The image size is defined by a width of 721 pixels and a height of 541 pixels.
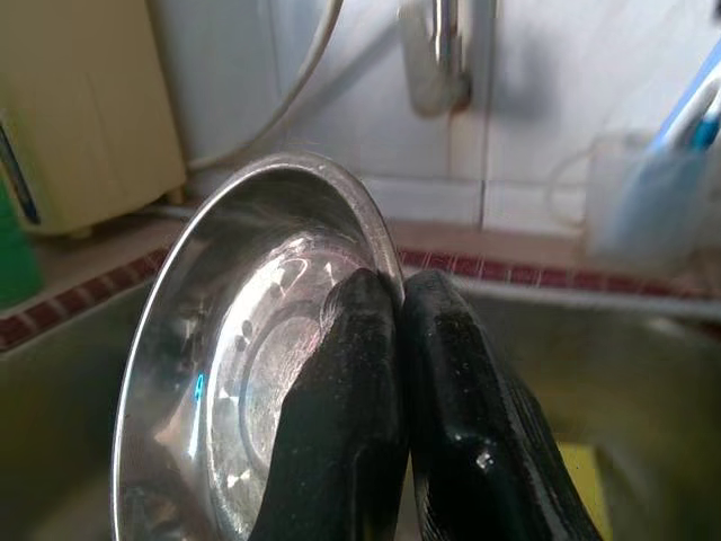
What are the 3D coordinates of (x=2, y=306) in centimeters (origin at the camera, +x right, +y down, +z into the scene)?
(-23.3, 2.7, 29.5)

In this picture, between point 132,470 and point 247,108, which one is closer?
point 132,470

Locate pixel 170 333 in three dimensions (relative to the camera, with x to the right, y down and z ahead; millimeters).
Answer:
(-80, 29, 193)

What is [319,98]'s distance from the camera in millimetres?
403

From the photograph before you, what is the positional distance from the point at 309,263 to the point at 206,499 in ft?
0.33

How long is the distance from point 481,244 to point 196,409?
0.24m

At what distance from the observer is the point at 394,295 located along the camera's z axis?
0.09 m

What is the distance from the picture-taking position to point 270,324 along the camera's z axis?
179 millimetres

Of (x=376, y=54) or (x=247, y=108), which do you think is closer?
(x=376, y=54)

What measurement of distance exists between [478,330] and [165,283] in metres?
0.15

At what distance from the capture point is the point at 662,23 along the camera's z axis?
282mm

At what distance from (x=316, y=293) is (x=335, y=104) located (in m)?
0.28

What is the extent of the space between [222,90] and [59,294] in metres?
0.24

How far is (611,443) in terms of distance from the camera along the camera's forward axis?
0.31 metres

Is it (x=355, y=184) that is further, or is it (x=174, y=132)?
(x=174, y=132)

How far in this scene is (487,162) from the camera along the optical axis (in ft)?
1.19

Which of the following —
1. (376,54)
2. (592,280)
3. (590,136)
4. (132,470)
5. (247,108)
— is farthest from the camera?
(247,108)

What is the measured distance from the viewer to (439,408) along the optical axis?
0.199 ft

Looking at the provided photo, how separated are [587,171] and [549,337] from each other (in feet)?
0.42

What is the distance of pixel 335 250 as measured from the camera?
0.16 metres

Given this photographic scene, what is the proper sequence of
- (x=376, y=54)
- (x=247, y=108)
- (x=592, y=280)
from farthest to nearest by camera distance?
(x=247, y=108) → (x=376, y=54) → (x=592, y=280)

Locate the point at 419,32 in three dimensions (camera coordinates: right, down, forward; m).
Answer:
(0.037, -0.142, 0.276)

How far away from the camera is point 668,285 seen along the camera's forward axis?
271 mm
